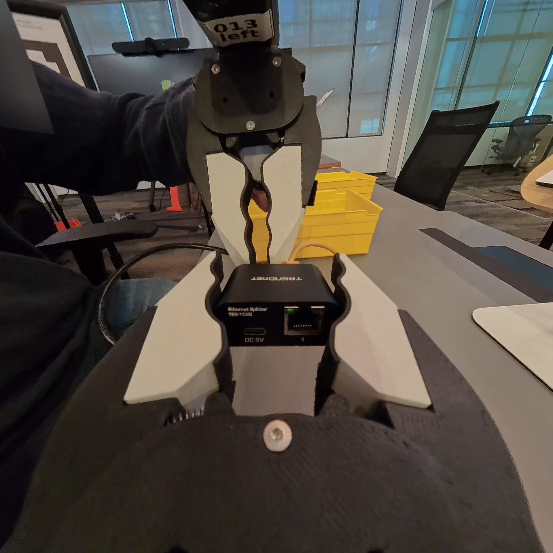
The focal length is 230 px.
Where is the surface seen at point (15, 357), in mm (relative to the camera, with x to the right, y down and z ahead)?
(-262, 81, 233)

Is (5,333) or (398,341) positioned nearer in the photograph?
(398,341)

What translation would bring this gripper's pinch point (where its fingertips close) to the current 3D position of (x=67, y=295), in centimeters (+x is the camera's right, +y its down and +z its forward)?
(-28.2, 4.0, 15.9)

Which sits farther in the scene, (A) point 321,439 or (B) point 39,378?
(B) point 39,378

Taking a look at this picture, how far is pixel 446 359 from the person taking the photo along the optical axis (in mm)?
71

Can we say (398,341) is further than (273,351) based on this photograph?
No

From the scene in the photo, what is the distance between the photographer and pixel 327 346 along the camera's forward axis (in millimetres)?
78

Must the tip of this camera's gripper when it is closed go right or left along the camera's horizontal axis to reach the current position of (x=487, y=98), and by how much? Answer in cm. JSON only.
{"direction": "right", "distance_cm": 392.2}

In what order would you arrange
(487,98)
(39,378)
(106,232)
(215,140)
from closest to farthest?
1. (215,140)
2. (39,378)
3. (106,232)
4. (487,98)

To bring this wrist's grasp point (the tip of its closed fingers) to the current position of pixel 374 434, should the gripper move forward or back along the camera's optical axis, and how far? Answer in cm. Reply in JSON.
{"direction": "back", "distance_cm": 10.3}

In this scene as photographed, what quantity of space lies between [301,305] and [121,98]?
1.229 feet

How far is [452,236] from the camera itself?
1.902 ft

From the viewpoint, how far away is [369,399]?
0.06 meters

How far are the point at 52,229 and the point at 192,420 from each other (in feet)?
5.53

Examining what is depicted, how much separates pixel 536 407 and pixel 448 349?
83 mm

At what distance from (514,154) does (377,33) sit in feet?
10.66

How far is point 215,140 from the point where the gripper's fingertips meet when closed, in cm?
9.0

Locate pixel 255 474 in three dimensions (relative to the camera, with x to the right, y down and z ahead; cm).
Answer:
(-0.4, 3.8, 4.4)

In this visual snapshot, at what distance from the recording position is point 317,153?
155mm

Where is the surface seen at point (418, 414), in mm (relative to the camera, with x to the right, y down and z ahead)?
(35, 34, 58)

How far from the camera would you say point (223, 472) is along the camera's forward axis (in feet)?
0.14

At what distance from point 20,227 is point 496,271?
5.384ft

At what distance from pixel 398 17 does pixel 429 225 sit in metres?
5.51

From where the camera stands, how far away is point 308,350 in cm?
30.1

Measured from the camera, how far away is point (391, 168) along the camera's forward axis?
4.88m

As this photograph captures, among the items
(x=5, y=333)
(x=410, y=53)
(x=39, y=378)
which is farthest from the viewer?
(x=410, y=53)

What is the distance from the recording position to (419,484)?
0.141 ft
